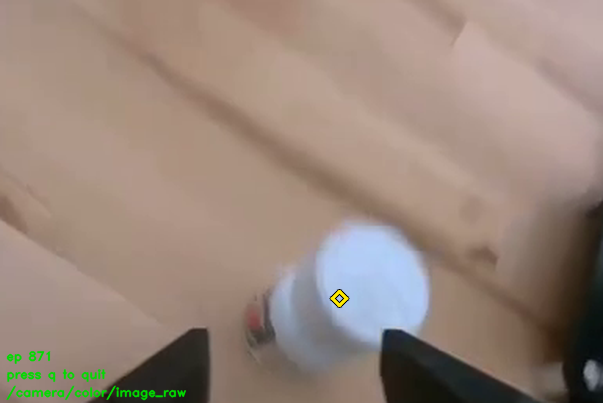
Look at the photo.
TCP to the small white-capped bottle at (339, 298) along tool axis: 18 millimetres
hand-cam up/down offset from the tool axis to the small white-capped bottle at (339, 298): 3 millimetres up
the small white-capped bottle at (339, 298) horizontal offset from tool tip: 10 millimetres to the right
